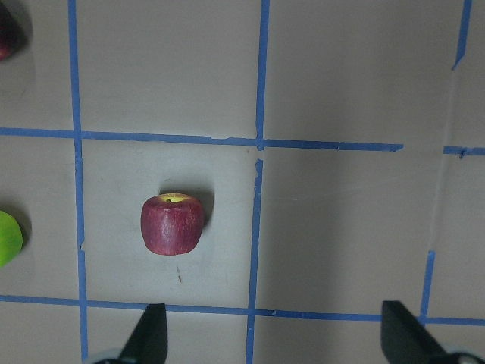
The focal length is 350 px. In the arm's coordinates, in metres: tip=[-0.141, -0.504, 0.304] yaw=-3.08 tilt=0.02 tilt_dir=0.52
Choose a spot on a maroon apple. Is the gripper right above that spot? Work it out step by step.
Maroon apple: at (172, 216)
Going straight down, the gripper lands at: (259, 197)
Offset right in the picture ≈ -0.102 m
Offset up in the picture ≈ -0.008 m
Picture right, in the arm's axes = (cos(yaw), sin(yaw)) = (cos(-3.08), sin(-3.08)) = (-0.998, -0.062)
Picture up, in the arm's axes = (-sin(yaw), cos(yaw)) = (0.062, -0.998)
Move = offset right * picture right + offset up * picture up = -0.102 * (-0.998, -0.062) + (-0.008) * (0.062, -0.998) = (0.101, 0.014) m
Goal = tip + move = (-0.141, -0.504) + (0.101, 0.014) = (-0.040, -0.490) m
Distance to move = sqrt(0.101^2 + 0.014^2) = 0.102 m
Lined up (within 0.02 m)? 0.102 >= 0.02, so no
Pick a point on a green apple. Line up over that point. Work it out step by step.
Green apple: at (10, 234)
Going straight down, the gripper lands at: (259, 197)
Offset right in the picture ≈ -0.324 m
Offset up in the picture ≈ -0.037 m
Picture right, in the arm's axes = (cos(yaw), sin(yaw)) = (cos(-3.08), sin(-3.08)) = (-0.998, -0.062)
Picture up, in the arm's axes = (-sin(yaw), cos(yaw)) = (0.062, -0.998)
Move = offset right * picture right + offset up * picture up = -0.324 * (-0.998, -0.062) + (-0.037) * (0.062, -0.998) = (0.321, 0.057) m
Goal = tip + move = (-0.141, -0.504) + (0.321, 0.057) = (0.180, -0.447) m
Distance to move = sqrt(0.321^2 + 0.057^2) = 0.326 m
Lined up to begin with (within 0.02 m)? 0.326 >= 0.02, so no
